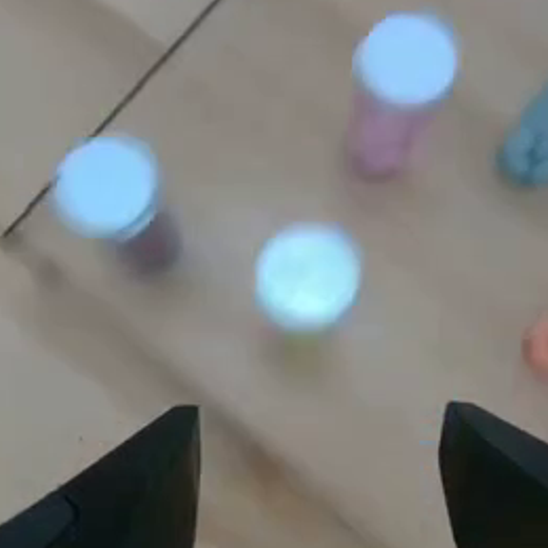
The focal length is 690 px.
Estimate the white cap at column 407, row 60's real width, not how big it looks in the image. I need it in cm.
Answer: 2.8 cm.
